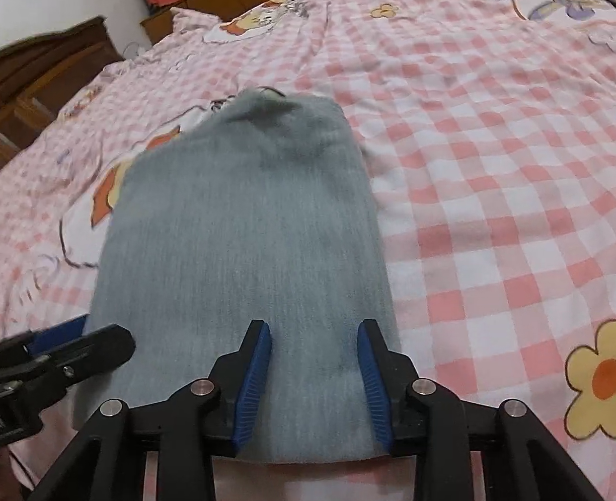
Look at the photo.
What distance is there between the surface at (107,442) and the surface at (452,177)? Roughly is fine. Reply in plain English.
From the surface at (107,442) to the surface at (452,177) it is 19 cm.

Which one is deeper in the image, the surface at (107,442) or the surface at (372,481)? Reply in plain English.
Depth comparison of the surface at (372,481) and the surface at (107,442): the farther is the surface at (372,481).

In this picture, how far from the camera is the surface at (91,36)? Roughly is fine. Reply in plain English.
The surface at (91,36) appears at a camera distance of 113 cm.

Could you estimate how far the surface at (452,177) is from the camera? Roughly is fine. Reply in plain English.
Seen from the camera, the surface at (452,177) lies at a depth of 16 cm.

Distance, the surface at (211,393) to the surface at (91,36)? Roughly is fine. Reply in plain English.
The actual distance between the surface at (211,393) and the surface at (91,36) is close to 208 cm.

